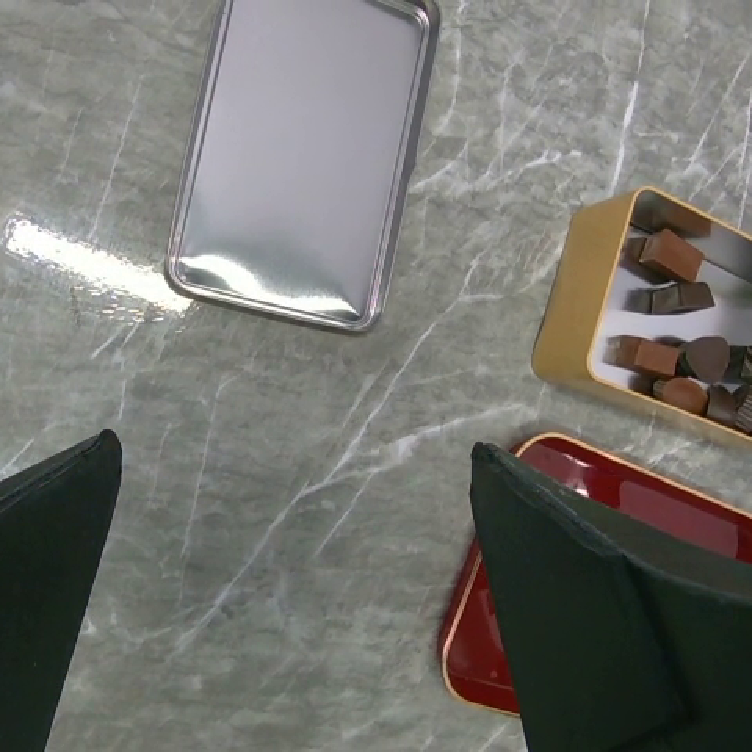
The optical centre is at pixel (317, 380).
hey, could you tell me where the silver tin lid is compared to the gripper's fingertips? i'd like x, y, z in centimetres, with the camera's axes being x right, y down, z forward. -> (-0.5, -13.8, 18.3)
